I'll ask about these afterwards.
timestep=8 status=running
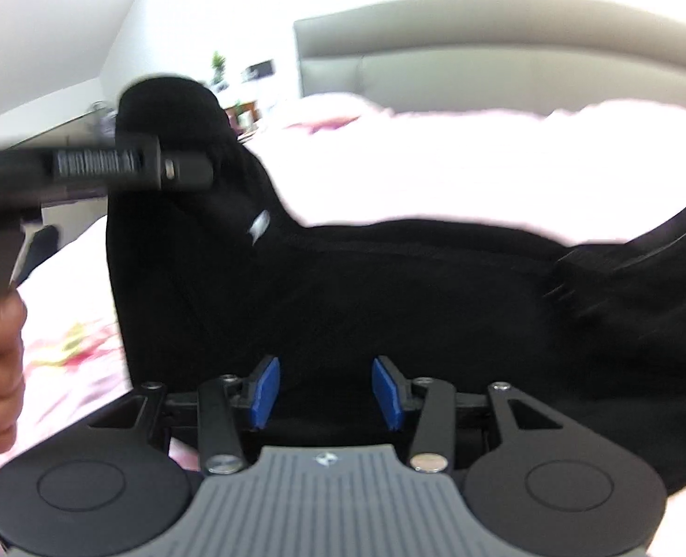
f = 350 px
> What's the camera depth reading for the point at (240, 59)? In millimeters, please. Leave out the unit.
1579
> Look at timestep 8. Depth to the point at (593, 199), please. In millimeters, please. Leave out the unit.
388
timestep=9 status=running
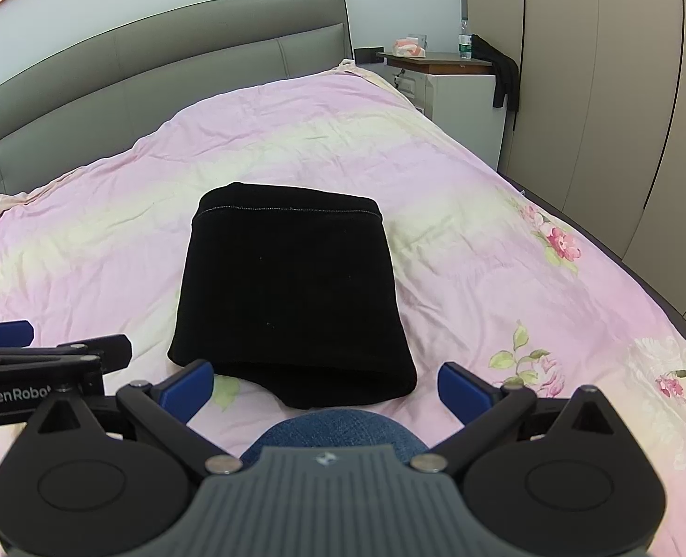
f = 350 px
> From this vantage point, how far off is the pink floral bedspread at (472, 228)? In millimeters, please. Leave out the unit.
602
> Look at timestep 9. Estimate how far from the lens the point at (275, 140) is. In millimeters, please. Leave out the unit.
863
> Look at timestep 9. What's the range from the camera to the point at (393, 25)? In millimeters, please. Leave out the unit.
1509
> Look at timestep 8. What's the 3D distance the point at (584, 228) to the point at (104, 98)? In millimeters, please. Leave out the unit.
3455
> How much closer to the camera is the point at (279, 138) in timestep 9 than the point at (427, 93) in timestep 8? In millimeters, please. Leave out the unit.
203
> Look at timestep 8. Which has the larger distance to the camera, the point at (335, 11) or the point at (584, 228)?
point at (335, 11)
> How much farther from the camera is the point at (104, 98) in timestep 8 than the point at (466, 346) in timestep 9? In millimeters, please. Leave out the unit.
1798
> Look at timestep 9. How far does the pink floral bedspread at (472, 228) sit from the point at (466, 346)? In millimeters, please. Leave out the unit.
256
